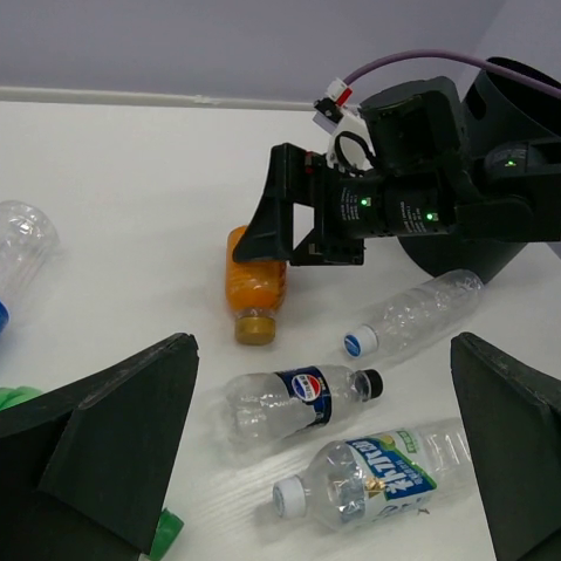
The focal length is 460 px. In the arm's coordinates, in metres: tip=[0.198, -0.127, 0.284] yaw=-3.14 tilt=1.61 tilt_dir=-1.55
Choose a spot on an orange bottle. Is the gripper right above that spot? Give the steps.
Orange bottle: pixel (257, 284)
Spot straight below the gripper: (201, 538)
Offset right in the picture ≈ 0.004 m
Offset up in the picture ≈ 0.214 m
Picture right, in the arm's axes = (cos(yaw), sin(yaw)) = (cos(-3.14), sin(-3.14)) = (-1.000, -0.002)
Picture up, in the arm's axes = (-sin(yaw), cos(yaw)) = (0.002, -1.000)
Move = offset right × picture right + offset up × picture up = 0.004 × (-1.000, -0.002) + 0.214 × (0.002, -1.000) = (-0.004, -0.214) m
New position = tip + move = (0.198, -0.127) + (-0.004, -0.214) = (0.194, -0.341) m
Length of the move = √((-0.004)² + (-0.214)²) = 0.214 m
Lined up (within 0.02 m)? 0.214 ≥ 0.02, so no
